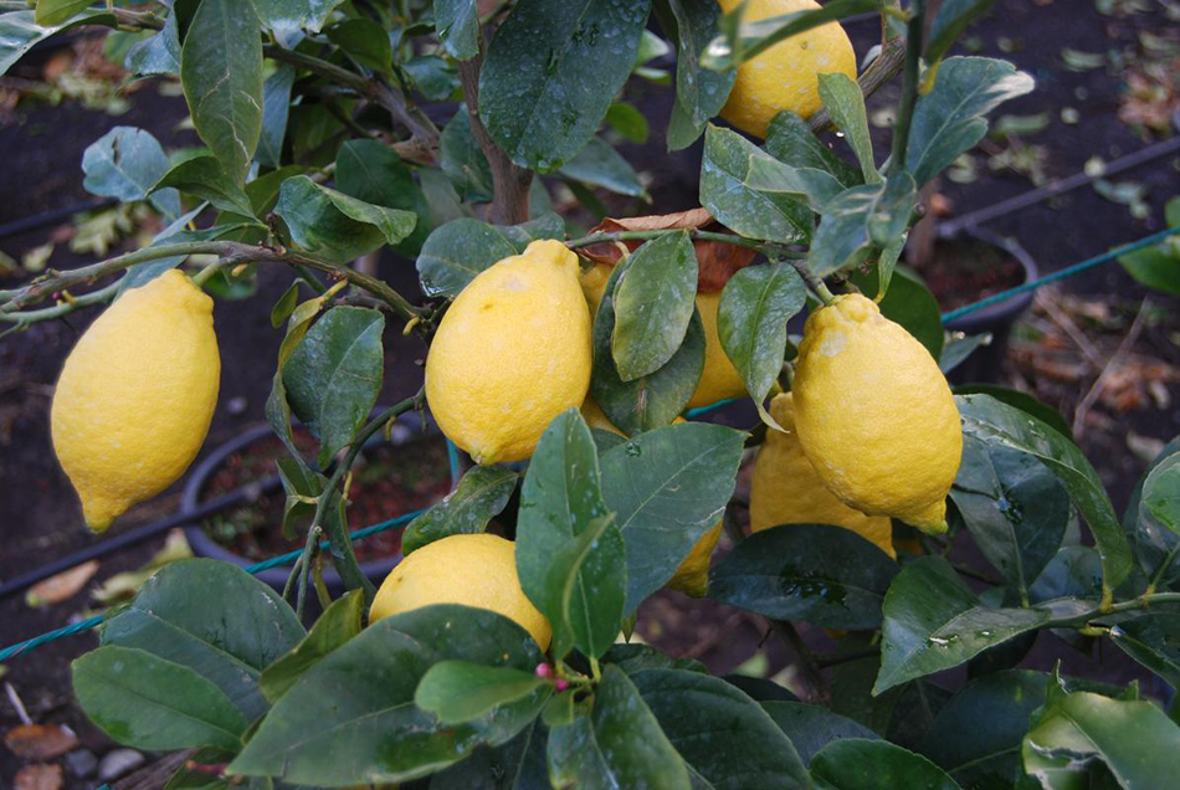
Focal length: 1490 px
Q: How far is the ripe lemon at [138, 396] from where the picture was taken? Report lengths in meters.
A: Close to 0.54 meters.
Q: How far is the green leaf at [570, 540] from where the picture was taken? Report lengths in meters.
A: Close to 0.50 meters.
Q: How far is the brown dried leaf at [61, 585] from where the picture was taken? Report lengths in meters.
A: Close to 1.18 meters.
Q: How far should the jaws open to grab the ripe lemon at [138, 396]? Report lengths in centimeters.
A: Somewhere near 6 centimeters.
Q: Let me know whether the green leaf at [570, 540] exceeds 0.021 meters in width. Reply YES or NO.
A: YES
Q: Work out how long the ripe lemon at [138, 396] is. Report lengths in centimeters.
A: Maybe 10 centimeters.
